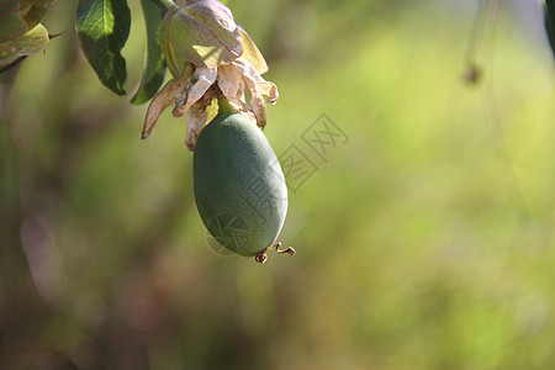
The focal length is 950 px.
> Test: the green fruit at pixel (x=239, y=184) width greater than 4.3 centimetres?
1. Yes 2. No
2
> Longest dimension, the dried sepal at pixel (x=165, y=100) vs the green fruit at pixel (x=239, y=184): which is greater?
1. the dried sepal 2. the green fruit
2
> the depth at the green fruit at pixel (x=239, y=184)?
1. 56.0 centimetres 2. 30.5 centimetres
2
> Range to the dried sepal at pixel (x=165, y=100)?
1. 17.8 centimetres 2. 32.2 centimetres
2
